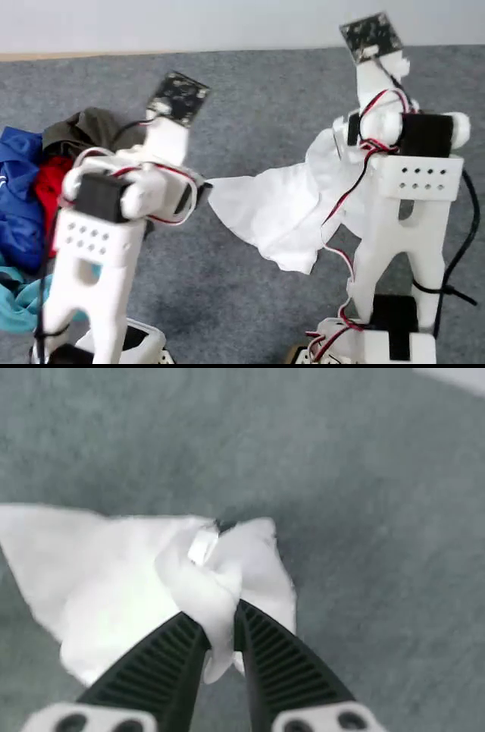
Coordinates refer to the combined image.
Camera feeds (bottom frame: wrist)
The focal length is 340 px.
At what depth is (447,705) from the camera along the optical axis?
33.8 centimetres

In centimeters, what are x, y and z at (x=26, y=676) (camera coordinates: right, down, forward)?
(-18.2, 10.3, 27.8)

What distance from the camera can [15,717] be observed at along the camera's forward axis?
0.897ft

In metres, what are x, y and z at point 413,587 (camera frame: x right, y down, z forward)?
(0.166, 0.037, 0.347)

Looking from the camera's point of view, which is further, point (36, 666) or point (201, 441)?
point (201, 441)

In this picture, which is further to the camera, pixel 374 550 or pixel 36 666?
pixel 374 550

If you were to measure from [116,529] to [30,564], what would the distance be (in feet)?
0.251

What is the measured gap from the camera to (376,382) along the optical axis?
370 millimetres

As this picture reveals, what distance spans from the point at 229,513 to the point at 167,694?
9.81 inches

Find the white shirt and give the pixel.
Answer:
[152, 587]

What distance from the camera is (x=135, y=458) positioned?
315mm

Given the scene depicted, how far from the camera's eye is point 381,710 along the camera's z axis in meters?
0.327

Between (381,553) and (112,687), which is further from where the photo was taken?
(381,553)

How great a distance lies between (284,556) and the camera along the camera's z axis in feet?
1.075

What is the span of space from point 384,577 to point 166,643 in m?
0.288

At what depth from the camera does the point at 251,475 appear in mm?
333

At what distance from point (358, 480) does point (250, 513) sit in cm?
12.0

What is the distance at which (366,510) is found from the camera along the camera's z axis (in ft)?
1.143
